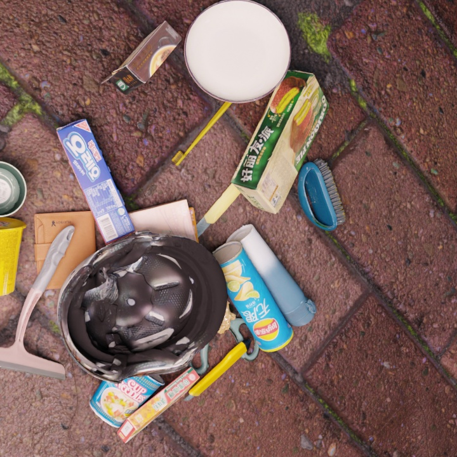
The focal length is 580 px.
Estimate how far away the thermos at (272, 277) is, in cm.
110.5
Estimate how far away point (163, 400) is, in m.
1.000
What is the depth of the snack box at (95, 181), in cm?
97.6
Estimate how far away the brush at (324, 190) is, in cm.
113.6
